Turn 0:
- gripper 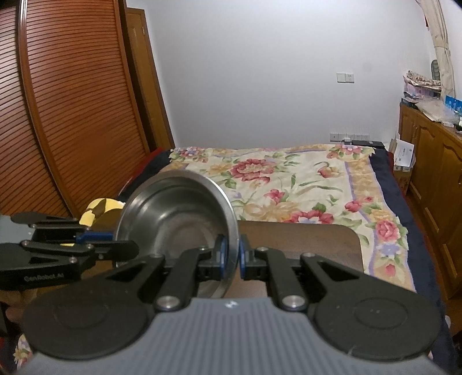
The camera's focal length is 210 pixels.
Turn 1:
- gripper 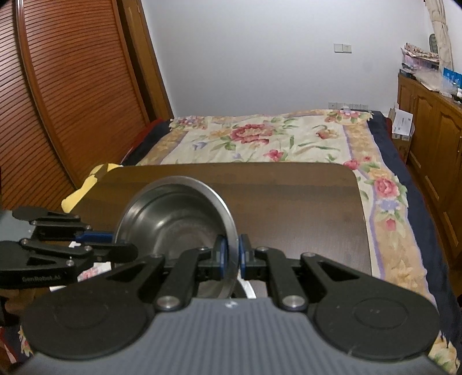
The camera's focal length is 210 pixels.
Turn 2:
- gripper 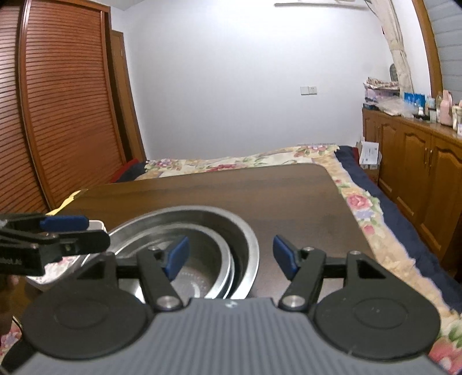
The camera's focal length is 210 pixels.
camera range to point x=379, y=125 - 58.8 inches.
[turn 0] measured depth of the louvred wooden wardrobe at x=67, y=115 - 29.6 inches.
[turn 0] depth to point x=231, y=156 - 55.3 inches.
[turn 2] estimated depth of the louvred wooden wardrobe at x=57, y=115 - 30.6 inches.
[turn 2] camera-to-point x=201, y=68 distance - 75.1 inches.
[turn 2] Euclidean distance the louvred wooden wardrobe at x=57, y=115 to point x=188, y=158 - 64.9 inches.
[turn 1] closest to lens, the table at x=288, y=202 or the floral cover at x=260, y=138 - The table.
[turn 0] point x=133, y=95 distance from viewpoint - 46.2 inches.
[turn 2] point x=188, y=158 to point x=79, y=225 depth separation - 86.9 inches.
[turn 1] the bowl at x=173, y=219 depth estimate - 7.1 inches.
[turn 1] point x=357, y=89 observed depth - 63.4 inches.
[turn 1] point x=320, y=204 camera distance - 12.4 inches.
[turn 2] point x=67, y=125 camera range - 33.7 inches.
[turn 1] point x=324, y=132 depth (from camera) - 41.1 inches.
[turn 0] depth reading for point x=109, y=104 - 39.9 inches.
